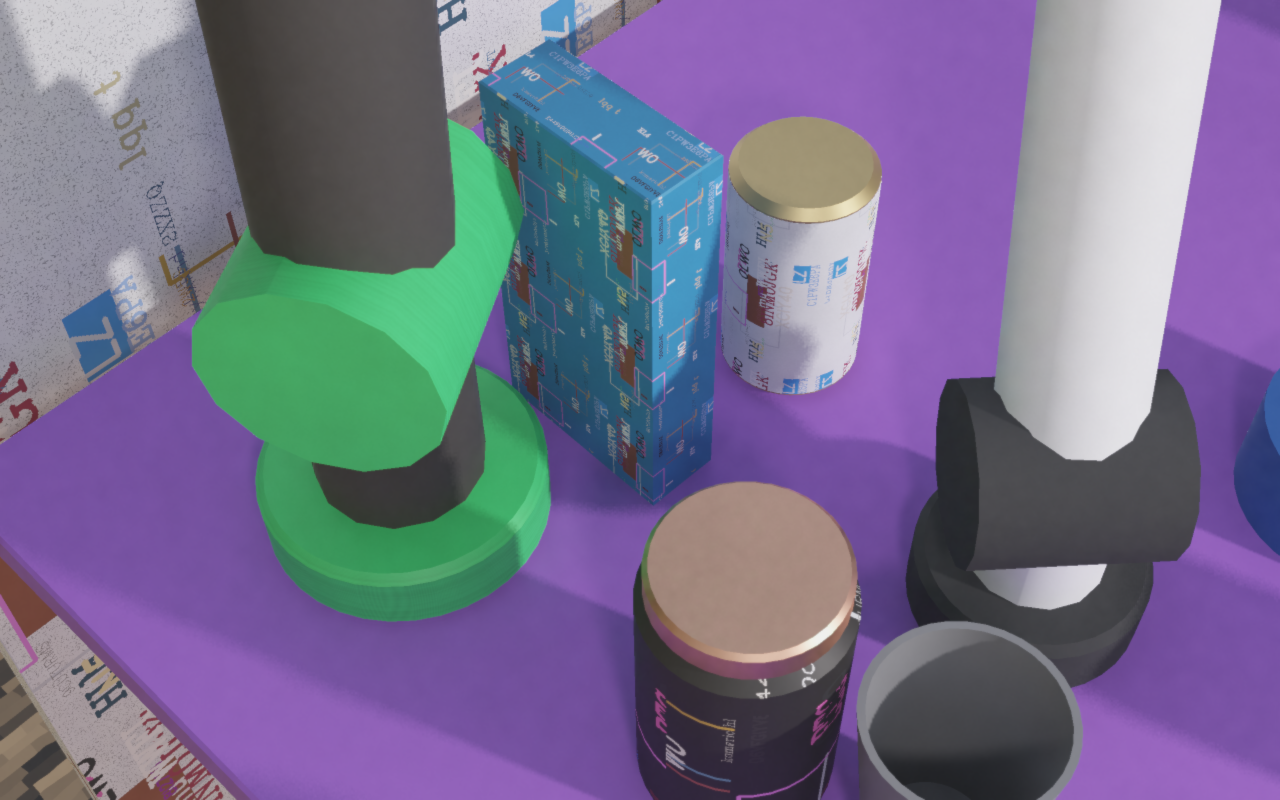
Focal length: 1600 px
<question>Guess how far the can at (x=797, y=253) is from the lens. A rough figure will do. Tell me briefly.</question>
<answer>Somewhere near 682 millimeters.</answer>
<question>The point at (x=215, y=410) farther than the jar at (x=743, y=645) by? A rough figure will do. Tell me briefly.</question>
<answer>243 millimeters, approximately.</answer>
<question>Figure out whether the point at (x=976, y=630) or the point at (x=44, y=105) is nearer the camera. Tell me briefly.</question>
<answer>The point at (x=976, y=630) is nearer.</answer>
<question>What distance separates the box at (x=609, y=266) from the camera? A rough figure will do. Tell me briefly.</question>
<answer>It's about 625 millimeters away.</answer>
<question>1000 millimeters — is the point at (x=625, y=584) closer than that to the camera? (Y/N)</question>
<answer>Y</answer>
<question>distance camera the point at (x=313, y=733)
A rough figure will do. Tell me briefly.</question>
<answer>It's 651 millimeters away.</answer>
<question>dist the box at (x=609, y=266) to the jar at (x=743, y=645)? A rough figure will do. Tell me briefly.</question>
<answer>Just about 177 millimeters.</answer>
